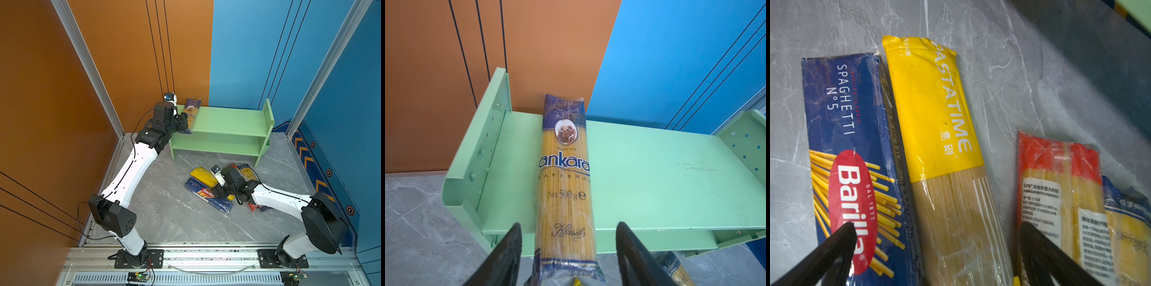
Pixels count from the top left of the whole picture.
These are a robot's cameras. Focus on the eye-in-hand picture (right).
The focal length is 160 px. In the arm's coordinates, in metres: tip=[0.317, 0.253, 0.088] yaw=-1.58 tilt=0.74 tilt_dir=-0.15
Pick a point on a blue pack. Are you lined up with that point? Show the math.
Blue pack: at (1129, 223)
Going straight down, the gripper lands at: (929, 215)
Offset right in the image ≈ 0.198 m
Offset up in the image ≈ -0.011 m
Image right, in the arm's axes = (cos(yaw), sin(yaw)) = (cos(-1.58), sin(-1.58)) = (-0.009, -1.000)
Image up, in the arm's axes = (-sin(yaw), cos(yaw)) = (1.000, -0.009)
Move = offset right · image right + offset up · image up = 0.198 · (-0.009, -1.000) + (-0.011) · (1.000, -0.009) = (-0.013, -0.198) m
New position = tip + move = (0.317, 0.253) + (-0.013, -0.198) = (0.304, 0.055) m
Distance to move = √((-0.013)² + (-0.198)²) = 0.198 m
Lined up (within 0.02 m)? 0.198 ≥ 0.02, so no
